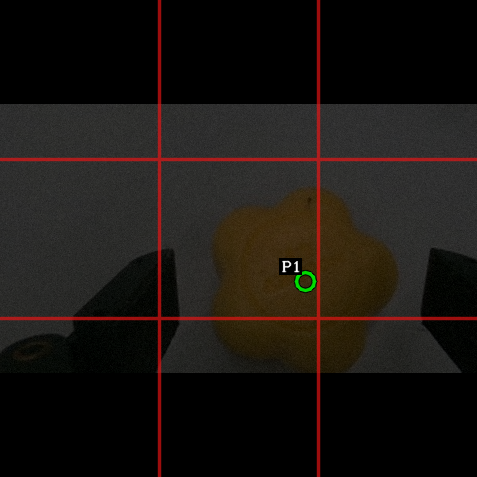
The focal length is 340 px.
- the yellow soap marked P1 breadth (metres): 0.058
